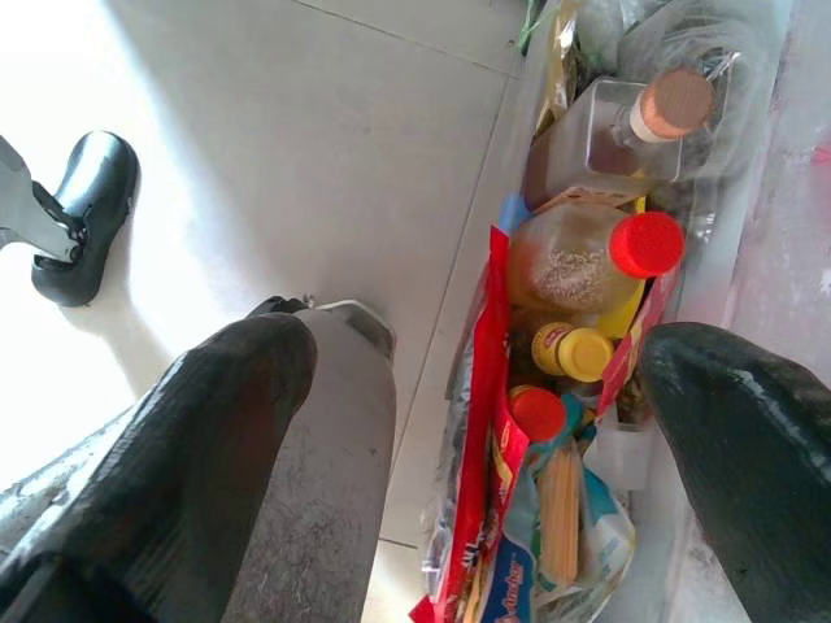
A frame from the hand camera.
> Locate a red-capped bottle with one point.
(645,243)
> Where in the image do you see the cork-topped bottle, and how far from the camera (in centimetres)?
(675,105), 29.3 centimetres
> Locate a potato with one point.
No potato visible
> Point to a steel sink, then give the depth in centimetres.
No steel sink in view
